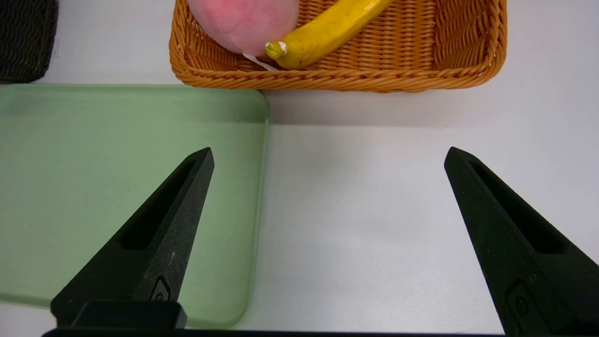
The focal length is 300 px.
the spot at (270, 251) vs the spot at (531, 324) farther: The spot at (270, 251).
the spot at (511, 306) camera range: 7.8 centimeters.
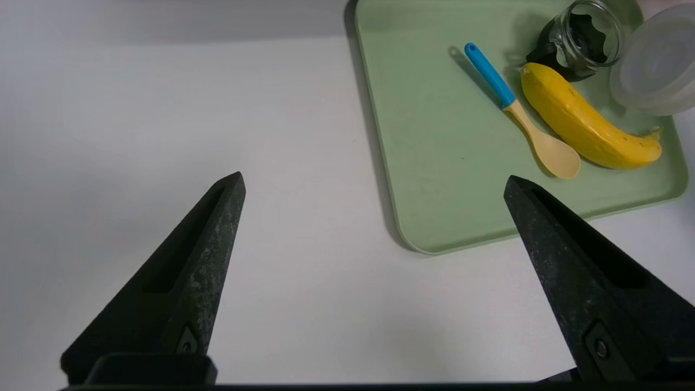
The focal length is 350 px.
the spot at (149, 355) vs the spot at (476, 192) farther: The spot at (476, 192).
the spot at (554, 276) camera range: 9.6 centimeters.
